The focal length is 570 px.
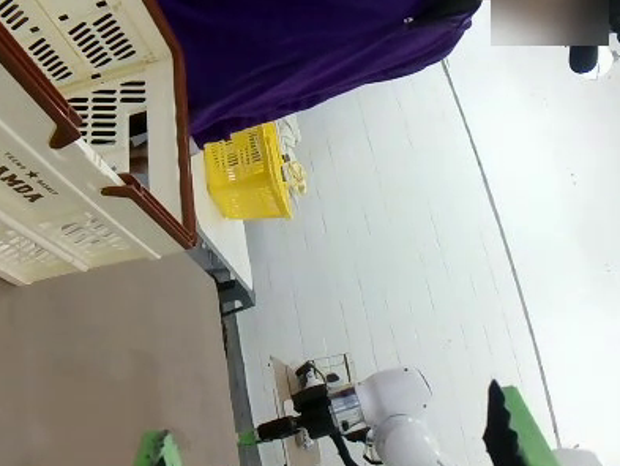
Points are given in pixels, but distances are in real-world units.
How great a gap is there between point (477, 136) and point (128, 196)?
438.6 cm

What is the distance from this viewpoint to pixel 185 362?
1.036 meters

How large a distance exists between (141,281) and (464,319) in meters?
3.544

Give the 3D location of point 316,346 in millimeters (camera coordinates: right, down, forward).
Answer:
(50, 877, 4362)

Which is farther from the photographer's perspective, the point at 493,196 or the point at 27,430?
the point at 493,196

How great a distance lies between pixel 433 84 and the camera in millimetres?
4700

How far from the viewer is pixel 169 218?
48.3cm

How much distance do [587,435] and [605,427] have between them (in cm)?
14.5

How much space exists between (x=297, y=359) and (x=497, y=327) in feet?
5.097

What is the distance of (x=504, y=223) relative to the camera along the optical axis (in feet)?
13.826

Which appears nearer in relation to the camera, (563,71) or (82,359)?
(82,359)

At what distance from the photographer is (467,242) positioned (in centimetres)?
425.1

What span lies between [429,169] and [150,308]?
12.549ft

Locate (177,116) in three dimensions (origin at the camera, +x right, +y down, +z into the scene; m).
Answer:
(-0.141, -0.126, 0.593)

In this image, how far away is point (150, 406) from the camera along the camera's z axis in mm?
831

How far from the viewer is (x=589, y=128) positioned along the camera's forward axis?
4259 millimetres

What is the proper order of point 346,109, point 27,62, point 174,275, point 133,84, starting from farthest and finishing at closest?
point 346,109, point 174,275, point 133,84, point 27,62

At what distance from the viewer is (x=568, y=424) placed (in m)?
3.706

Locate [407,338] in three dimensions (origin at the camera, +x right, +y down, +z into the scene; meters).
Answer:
(0.733, 0.786, 4.182)

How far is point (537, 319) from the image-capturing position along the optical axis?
3.960 metres

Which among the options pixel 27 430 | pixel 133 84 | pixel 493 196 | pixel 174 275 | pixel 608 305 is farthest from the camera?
pixel 493 196

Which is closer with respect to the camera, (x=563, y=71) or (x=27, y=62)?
(x=27, y=62)

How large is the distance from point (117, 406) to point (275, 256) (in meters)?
3.918
